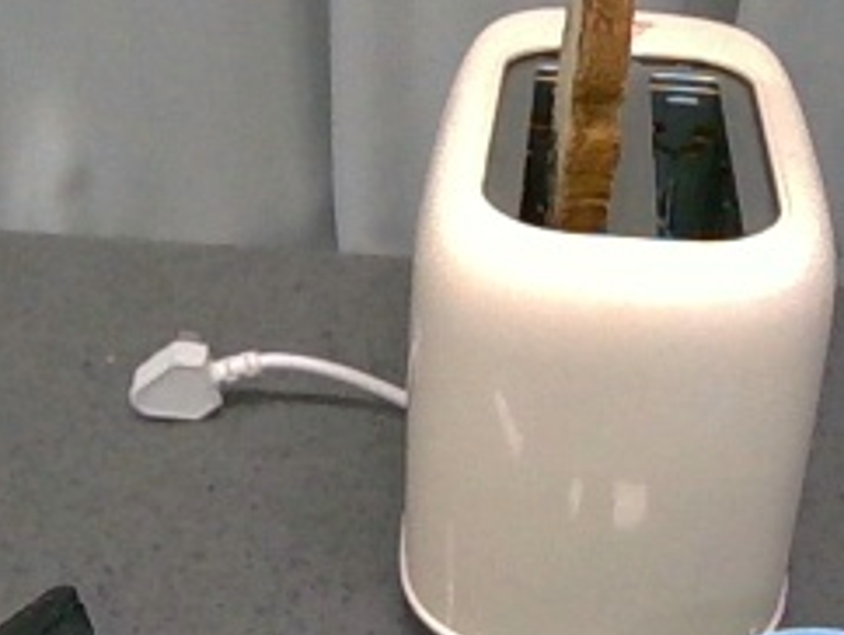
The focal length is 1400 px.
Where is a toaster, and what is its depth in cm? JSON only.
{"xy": [615, 385], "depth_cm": 40.3}
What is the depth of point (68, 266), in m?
0.703
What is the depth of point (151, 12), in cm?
67.1
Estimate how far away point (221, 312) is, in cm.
67.2
